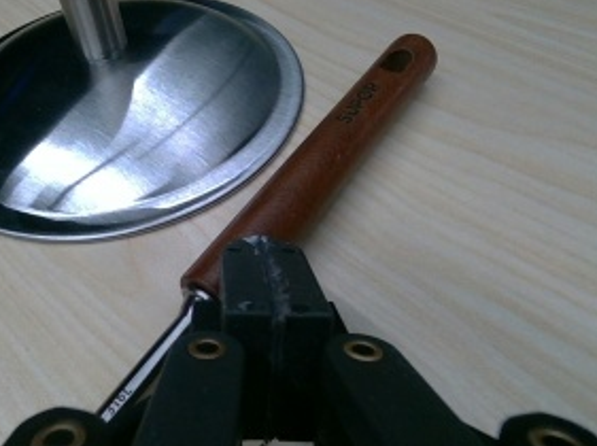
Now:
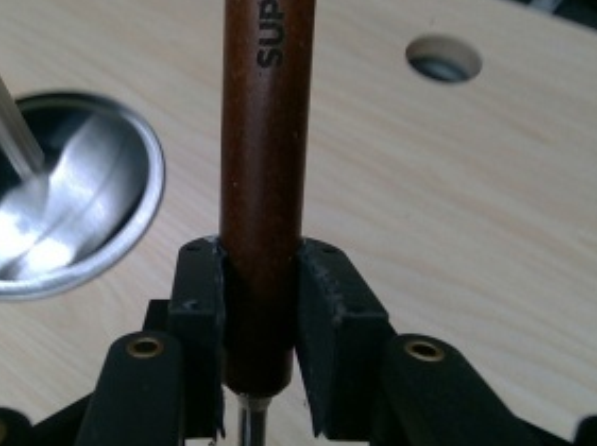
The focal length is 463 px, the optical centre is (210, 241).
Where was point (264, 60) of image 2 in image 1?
moved
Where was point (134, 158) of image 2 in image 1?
[258, 68]
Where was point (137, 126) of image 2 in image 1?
[264, 35]
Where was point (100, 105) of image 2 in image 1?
[214, 8]
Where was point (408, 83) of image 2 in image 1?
out of view
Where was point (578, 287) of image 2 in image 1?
out of view
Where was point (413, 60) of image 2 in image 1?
out of view
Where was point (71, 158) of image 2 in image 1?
[163, 63]
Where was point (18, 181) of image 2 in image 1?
[83, 86]
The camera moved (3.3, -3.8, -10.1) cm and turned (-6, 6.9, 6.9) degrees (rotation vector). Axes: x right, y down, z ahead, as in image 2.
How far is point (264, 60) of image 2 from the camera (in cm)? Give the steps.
Same point in image 1: it moved, so can't triangulate
Estimated depth ≈ 8.3 cm
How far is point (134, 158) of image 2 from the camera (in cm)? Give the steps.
Same point in image 1: (258, 68)
Lens distortion: small
With the camera's turn undone = (258, 68) rotated by (6, -6.9, -6.9) degrees = (178, 9)
Shift in y = 9 - 158 = -149 px
Pixels from centre = 9 - 241 = -232 px
Depth = (focal length · move down - pixels from centre · move ahead) / shift = (463 · (-3.8) - (-232) · (-10.1)) / (-149) = (-1759.4 - 2343.2) / (-149) = -4102.6 / (-149) = 27.5 cm
